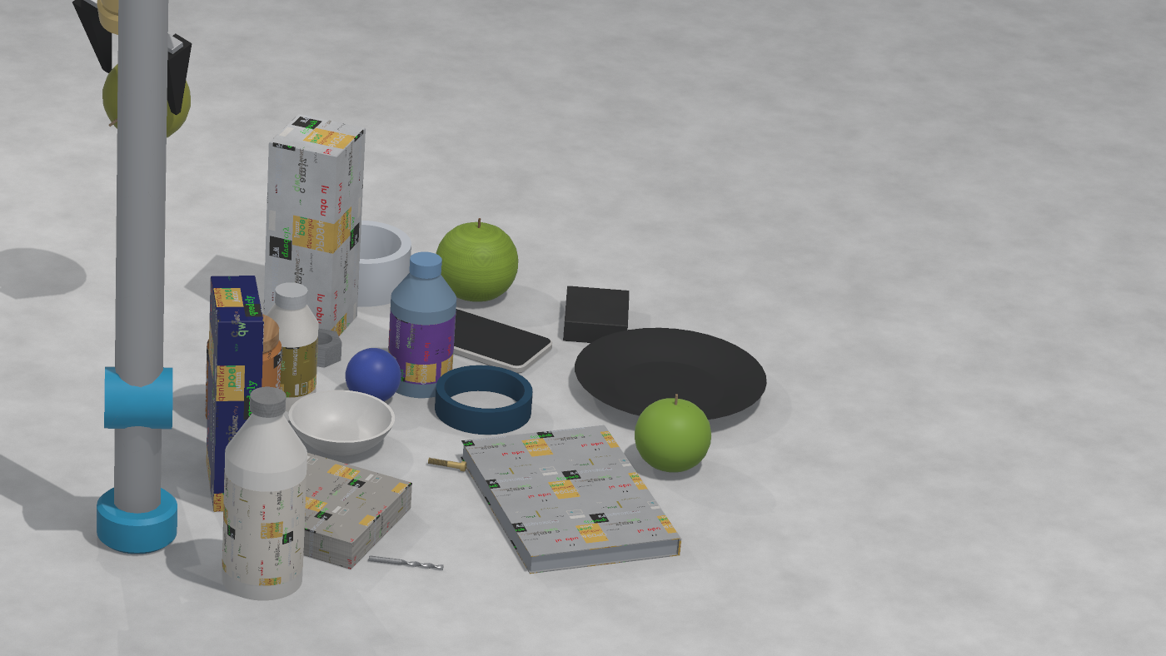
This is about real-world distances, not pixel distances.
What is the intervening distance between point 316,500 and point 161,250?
283 millimetres

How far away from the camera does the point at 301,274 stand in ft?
11.104

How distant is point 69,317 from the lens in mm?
3429

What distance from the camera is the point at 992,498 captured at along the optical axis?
10.650ft

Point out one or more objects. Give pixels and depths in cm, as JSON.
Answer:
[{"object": "bottle", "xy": [264, 503], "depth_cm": 296.0}]

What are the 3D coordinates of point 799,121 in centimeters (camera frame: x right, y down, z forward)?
(24.3, -23.3, 395.9)

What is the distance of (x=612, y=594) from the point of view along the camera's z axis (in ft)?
10.018

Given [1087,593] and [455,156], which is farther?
[455,156]

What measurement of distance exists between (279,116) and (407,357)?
634mm

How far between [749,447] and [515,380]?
232 millimetres

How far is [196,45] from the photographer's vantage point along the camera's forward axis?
4026mm

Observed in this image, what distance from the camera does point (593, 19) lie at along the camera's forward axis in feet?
13.696

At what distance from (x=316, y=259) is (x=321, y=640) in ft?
1.737

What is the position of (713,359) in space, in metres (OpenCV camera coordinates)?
(0.127, 0.030, 3.424)

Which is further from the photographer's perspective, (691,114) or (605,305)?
(691,114)

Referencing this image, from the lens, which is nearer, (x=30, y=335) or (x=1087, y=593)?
(x=1087, y=593)

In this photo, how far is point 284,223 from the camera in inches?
132.51

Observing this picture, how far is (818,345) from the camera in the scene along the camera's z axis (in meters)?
3.486
